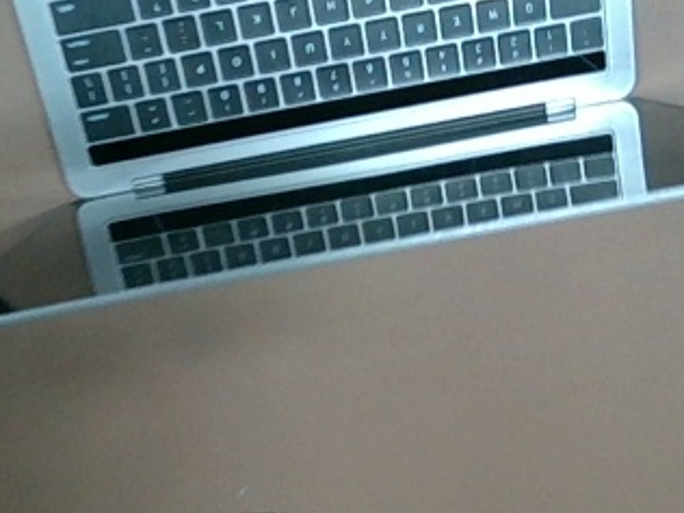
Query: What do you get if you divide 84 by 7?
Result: Twelve
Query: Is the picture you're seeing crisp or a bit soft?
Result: It is a bit soft and grainy, so fine details are blurred.
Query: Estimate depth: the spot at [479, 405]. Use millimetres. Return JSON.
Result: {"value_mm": 508}
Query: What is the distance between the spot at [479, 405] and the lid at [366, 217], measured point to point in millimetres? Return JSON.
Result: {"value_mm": 181}
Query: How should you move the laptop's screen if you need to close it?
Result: Slowly and gently, without forcing the hinge
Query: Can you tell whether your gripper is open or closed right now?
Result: No, the gripper's fingers aren't clearly in view, so I can't tell.
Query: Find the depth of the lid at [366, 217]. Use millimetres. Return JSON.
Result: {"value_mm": 380}
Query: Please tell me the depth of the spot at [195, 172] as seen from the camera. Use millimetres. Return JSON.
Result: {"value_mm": 438}
